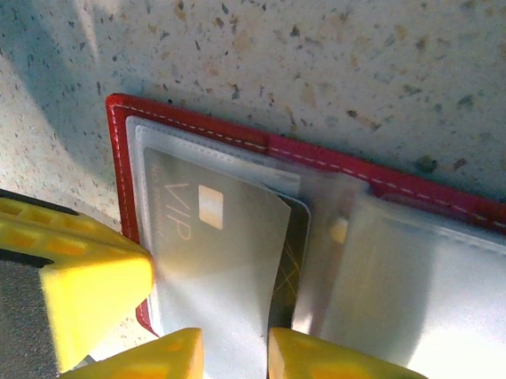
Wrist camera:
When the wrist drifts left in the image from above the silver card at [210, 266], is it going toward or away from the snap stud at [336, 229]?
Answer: Away from
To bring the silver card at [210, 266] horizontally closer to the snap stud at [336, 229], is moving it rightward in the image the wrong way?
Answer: No
